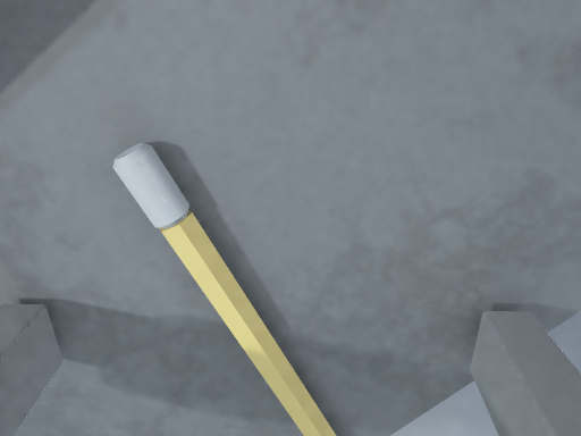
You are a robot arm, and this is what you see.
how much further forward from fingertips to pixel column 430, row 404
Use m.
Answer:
0.005 m.
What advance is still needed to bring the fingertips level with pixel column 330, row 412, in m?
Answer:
0.005 m.
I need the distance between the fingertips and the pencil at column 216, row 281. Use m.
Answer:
0.019 m.
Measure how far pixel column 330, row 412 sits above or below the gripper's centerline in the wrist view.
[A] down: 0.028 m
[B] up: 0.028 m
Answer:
A
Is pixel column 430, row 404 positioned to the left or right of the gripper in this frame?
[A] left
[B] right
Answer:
B
